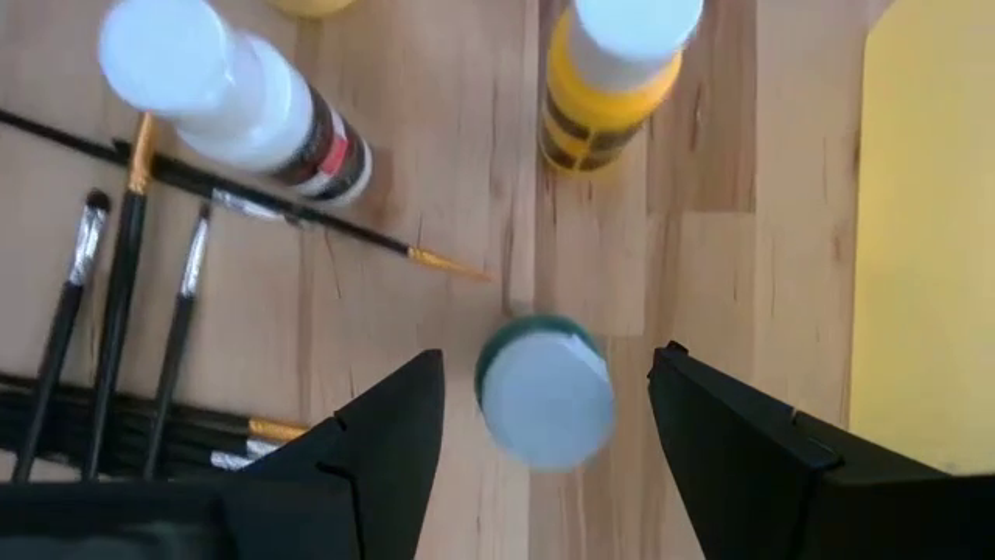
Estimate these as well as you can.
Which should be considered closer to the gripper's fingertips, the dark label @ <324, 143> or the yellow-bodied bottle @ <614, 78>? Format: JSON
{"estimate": "yellow-bodied bottle"}
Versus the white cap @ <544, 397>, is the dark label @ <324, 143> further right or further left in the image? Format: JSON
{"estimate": "left"}
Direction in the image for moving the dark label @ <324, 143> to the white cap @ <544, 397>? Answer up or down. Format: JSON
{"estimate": "down"}
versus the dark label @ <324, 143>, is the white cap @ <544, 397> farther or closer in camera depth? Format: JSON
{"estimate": "closer"}
